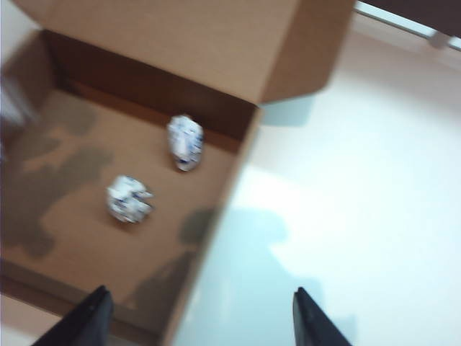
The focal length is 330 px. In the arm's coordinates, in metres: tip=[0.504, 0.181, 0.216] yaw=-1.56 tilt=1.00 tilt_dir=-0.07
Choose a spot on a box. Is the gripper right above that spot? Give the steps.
Box: at (111, 68)
Going straight down, the gripper lands at: (194, 318)
Error right in the picture ≈ -0.089 m
Error up in the picture ≈ 0.197 m
Picture right, in the arm's axes = (cos(yaw), sin(yaw)) = (cos(-1.56), sin(-1.56)) = (0.011, -1.000)
Picture up, in the arm's axes = (-sin(yaw), cos(yaw)) = (1.000, 0.011)
Move = error right × picture right + error up × picture up = -0.089 × (0.011, -1.000) + 0.197 × (1.000, 0.011) = (0.196, 0.091) m
Goal = tip + move = (0.504, 0.181) + (0.196, 0.091) = (0.700, 0.272) m
Distance to move = √(0.196² + 0.091²) = 0.216 m
Lined up (within 0.02 m)? 0.216 ≥ 0.02, so no
